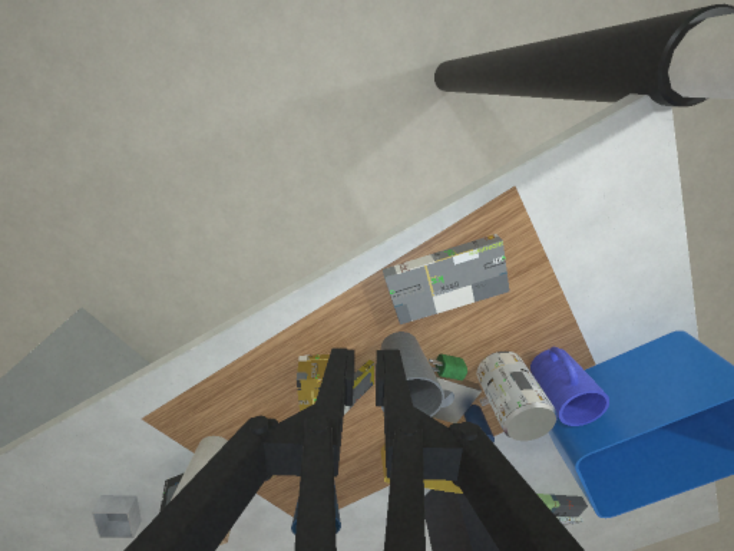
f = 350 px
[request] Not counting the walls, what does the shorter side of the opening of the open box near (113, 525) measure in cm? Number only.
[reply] 5
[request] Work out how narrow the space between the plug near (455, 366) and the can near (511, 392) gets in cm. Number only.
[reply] 3
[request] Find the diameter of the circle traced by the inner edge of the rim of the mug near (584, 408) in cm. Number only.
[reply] 6
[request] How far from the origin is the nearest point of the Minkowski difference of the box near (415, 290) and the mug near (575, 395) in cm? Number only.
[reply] 12
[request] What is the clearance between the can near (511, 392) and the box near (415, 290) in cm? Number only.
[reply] 12
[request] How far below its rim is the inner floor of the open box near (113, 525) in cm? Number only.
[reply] 3
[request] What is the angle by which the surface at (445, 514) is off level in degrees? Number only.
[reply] 90
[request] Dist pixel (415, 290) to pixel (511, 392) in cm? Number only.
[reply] 19
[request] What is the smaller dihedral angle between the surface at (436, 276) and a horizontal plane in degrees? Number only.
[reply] 0
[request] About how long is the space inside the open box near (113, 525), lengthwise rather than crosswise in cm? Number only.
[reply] 8
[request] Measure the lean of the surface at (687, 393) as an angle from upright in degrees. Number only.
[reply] 0
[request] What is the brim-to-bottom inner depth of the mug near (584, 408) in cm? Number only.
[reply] 9
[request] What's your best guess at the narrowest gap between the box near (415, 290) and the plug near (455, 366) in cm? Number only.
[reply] 8
